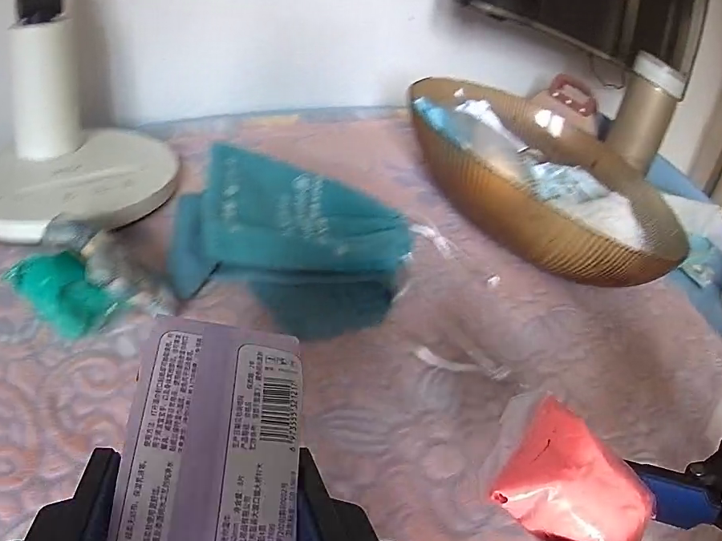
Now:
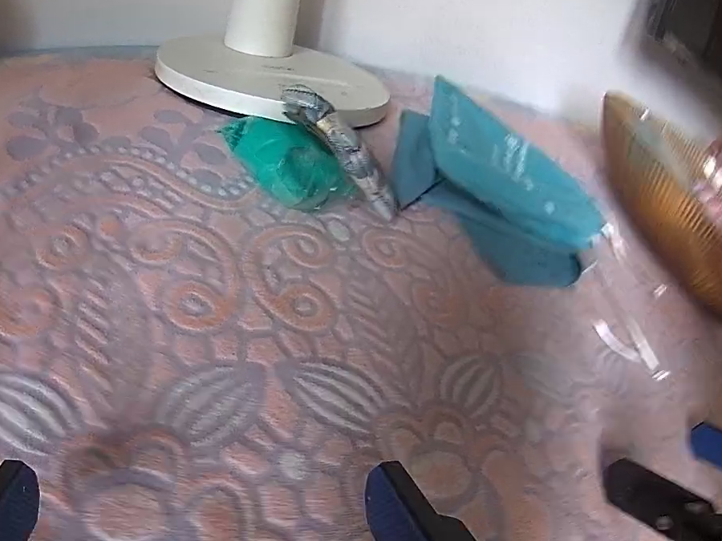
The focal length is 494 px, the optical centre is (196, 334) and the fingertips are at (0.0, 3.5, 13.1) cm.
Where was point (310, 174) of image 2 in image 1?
[85, 305]
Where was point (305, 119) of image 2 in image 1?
[71, 248]
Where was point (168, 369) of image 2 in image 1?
out of view
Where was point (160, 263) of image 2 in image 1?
out of view
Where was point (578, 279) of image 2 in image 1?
[391, 306]
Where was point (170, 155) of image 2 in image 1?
out of view
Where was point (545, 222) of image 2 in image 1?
[340, 264]
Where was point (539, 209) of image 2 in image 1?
[329, 256]
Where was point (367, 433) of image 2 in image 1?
out of view
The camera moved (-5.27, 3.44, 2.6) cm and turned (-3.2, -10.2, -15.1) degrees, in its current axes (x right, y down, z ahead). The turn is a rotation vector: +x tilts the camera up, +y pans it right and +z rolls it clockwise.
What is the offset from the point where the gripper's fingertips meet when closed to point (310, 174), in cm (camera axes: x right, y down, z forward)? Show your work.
In image 1: (85, 305)
Lens distortion: too large to triangulate
Depth by eye: about 19.3 cm
Right of the camera: about 4.7 cm
Down from the camera: about -6.6 cm
From the fingertips = (right, down, depth) - fingertips = (4.7, -6.6, 19.3) - (0.0, 3.5, 13.1) = (4.7, -10.1, 6.2) cm
Between the fingers? no
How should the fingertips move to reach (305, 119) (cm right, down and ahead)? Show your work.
In image 1: (71, 248)
Lens distortion: too large to triangulate
Depth by eye: about 19.1 cm
Right of the camera: about 4.6 cm
Down from the camera: about -9.1 cm
From the fingertips = (right, down, depth) - fingertips = (4.6, -9.1, 19.1) - (0.0, 3.5, 13.1) = (4.6, -12.6, 6.0) cm
Between the fingers? no
